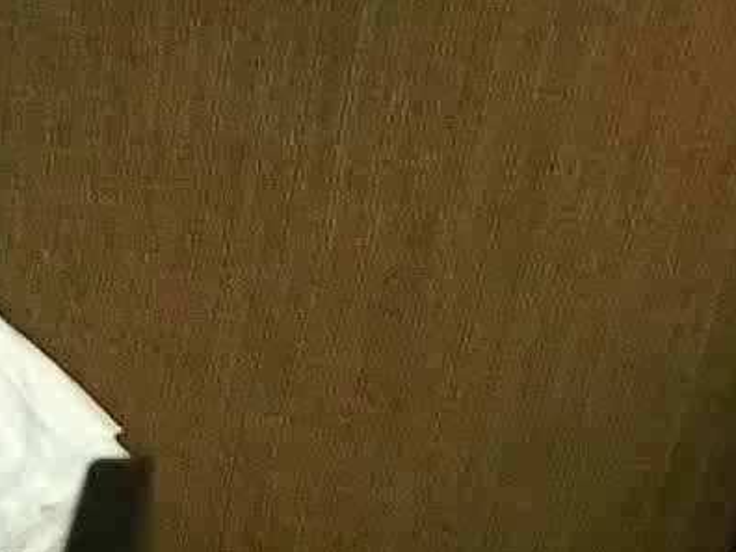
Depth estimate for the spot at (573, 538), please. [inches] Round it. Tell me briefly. About 33 inches.
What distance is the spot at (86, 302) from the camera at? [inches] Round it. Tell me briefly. Approximately 32 inches.
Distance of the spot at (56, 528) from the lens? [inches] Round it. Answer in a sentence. I'd say 32 inches.
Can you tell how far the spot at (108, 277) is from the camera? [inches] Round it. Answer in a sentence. It's 32 inches away.
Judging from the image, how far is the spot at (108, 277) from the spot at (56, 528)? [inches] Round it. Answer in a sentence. I get 6 inches.
